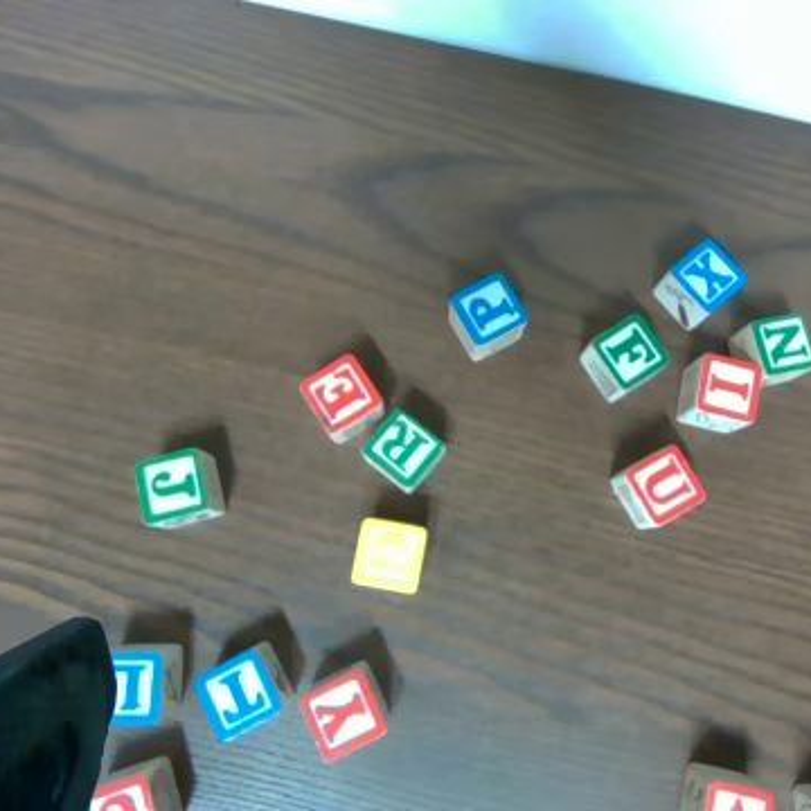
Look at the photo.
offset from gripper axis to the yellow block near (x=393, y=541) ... 3 cm left / 13 cm down.
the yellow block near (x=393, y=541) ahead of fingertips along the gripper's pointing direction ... 20 cm.
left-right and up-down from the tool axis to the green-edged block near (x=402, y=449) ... 3 cm left / 10 cm down.
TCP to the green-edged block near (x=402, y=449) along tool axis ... 23 cm.
